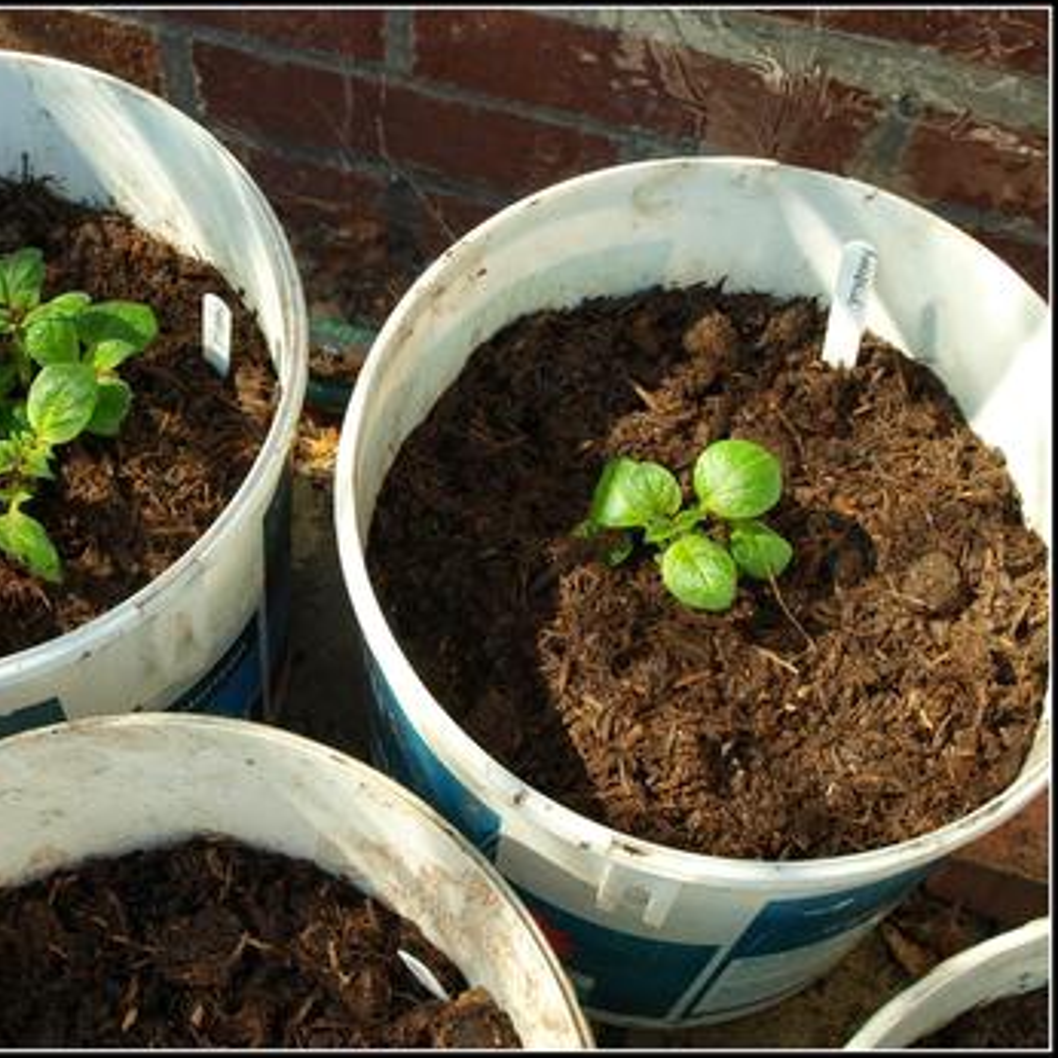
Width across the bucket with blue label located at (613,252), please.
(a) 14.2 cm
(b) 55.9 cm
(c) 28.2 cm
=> c
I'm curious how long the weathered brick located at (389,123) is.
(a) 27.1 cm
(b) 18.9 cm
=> b
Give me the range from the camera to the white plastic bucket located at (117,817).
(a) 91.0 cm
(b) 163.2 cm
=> a
